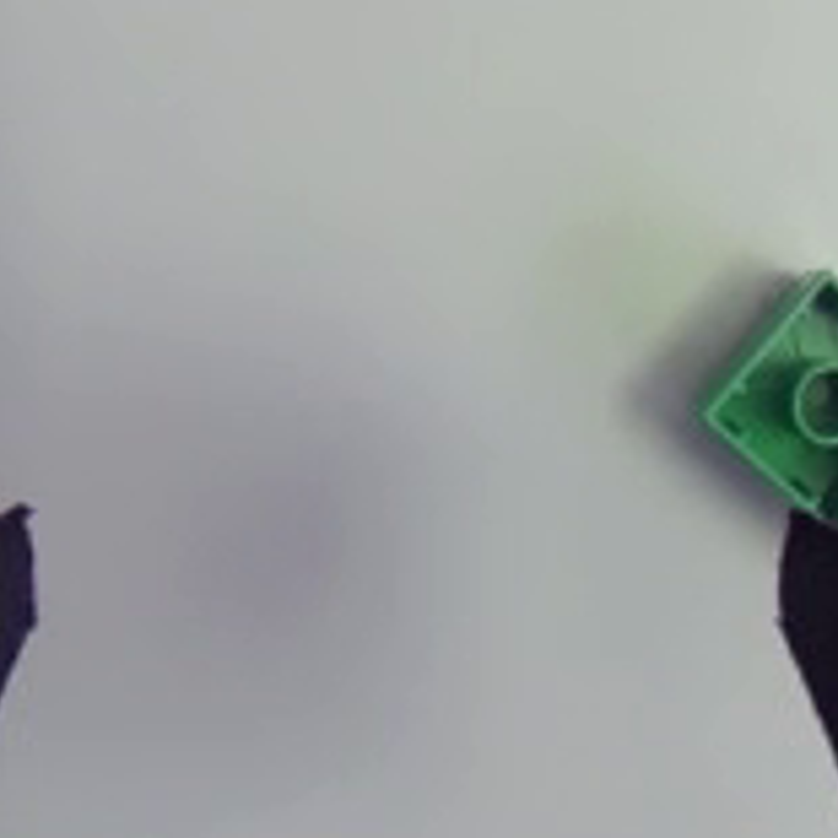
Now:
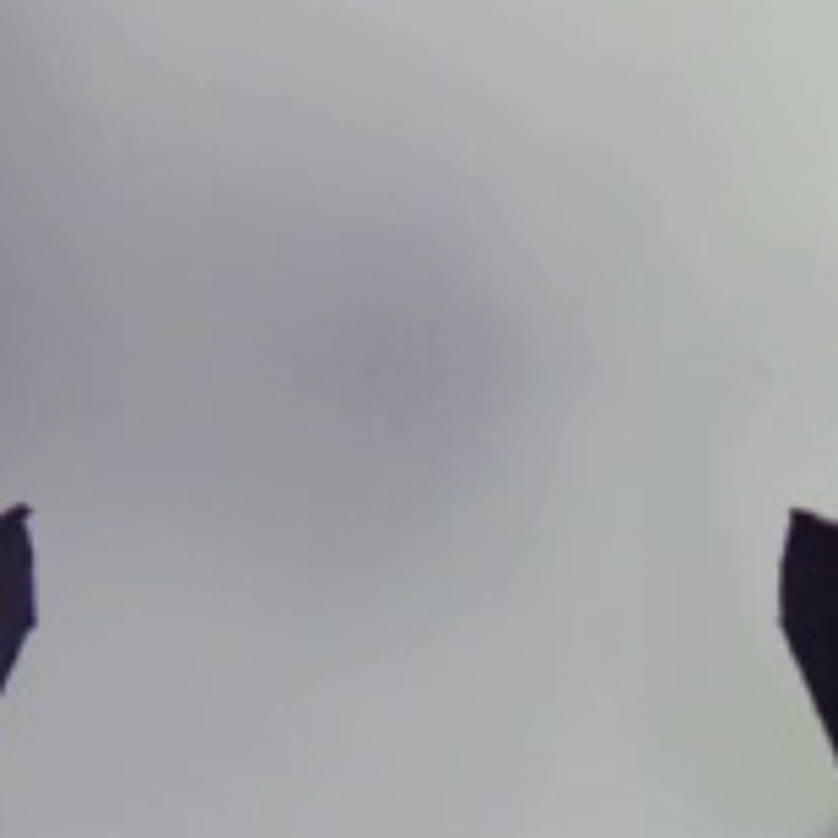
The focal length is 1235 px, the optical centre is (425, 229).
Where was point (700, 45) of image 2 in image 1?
out of view
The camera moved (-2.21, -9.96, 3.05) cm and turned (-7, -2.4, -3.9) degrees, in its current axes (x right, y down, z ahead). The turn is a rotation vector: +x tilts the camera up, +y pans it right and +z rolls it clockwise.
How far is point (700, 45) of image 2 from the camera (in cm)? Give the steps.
In image 1: out of view, so can't triangulate
Depth by eye ≈ 18.1 cm
